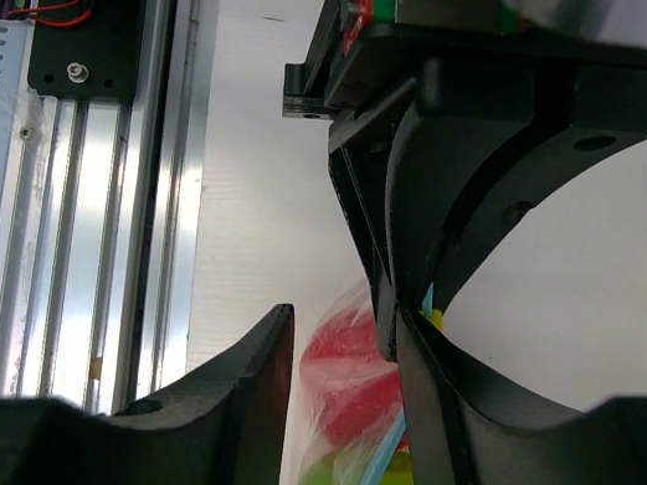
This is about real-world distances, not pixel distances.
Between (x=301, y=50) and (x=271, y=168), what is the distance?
3.73 inches

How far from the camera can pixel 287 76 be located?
16.1cm

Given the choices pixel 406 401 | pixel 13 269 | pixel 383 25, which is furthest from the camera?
pixel 13 269

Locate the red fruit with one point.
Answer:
(350,378)

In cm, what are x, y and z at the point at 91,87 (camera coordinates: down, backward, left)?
(-10.8, -34.9, 16.2)

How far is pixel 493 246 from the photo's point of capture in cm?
13.7

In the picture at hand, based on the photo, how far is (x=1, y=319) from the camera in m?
0.327

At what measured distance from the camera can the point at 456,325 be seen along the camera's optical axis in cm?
34.4

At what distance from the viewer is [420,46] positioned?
0.273 feet

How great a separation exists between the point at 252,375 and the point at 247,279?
0.833 ft

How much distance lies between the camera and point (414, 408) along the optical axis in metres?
0.108

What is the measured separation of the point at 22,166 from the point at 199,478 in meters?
0.354

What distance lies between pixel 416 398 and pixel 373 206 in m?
0.070

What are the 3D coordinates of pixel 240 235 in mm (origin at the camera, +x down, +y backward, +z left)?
(-5, -346, 58)

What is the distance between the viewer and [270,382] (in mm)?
102

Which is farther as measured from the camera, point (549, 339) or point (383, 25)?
point (549, 339)

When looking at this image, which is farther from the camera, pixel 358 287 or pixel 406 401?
pixel 358 287

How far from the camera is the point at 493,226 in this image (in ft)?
0.424
